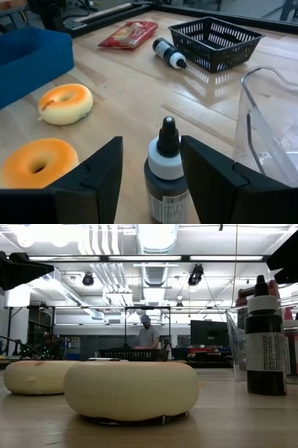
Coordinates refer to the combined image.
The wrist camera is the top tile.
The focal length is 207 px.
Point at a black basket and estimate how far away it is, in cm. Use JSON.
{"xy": [217, 41], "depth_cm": 45.4}
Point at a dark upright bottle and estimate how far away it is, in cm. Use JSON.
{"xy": [165, 175], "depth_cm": 12.8}
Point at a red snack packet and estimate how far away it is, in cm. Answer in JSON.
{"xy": [130, 33], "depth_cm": 53.7}
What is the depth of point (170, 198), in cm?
13.6
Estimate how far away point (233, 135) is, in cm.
26.0
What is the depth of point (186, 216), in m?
0.171
